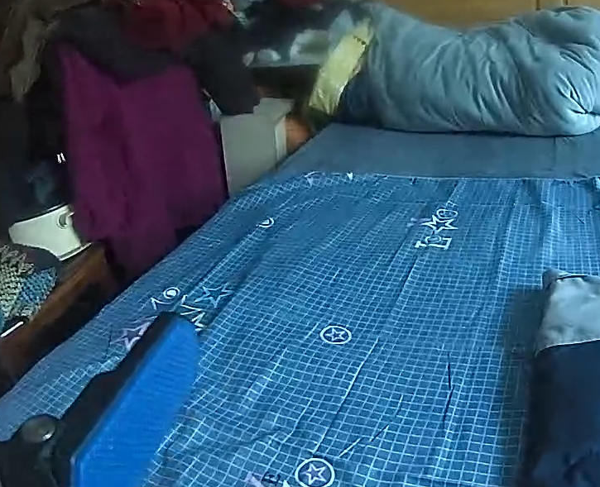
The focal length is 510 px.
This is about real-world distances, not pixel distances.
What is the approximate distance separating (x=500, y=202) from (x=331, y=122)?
2.601 feet

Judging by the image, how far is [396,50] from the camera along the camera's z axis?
149.9 cm

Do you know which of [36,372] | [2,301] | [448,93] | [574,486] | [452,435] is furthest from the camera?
[448,93]

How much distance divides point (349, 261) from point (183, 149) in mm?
760

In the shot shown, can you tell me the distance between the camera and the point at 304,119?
1660 mm

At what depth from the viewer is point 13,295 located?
0.982 metres

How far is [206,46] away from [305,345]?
1059 mm

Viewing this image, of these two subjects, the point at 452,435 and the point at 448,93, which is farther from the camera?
the point at 448,93

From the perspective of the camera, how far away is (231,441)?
545 millimetres

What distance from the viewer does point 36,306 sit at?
3.350 feet

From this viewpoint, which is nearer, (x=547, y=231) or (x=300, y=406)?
(x=300, y=406)

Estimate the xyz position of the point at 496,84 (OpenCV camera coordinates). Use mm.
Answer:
(527, -430, 1258)

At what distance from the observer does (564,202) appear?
0.900 metres

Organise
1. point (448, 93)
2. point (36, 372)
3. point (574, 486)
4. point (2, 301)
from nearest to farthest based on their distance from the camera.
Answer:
point (574, 486)
point (36, 372)
point (2, 301)
point (448, 93)

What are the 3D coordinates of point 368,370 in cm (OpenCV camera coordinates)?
(8.0, 15.8, 61.4)

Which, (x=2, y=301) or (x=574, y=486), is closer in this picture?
(x=574, y=486)

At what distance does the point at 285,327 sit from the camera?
0.723 meters

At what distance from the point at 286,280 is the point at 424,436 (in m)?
0.386

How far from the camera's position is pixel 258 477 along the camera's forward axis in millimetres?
495

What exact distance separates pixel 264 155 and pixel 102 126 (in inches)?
21.99

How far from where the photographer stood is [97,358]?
0.711 m

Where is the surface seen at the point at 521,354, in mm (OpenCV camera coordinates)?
(268, 144, 580)

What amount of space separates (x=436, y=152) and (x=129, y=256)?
2.751 ft
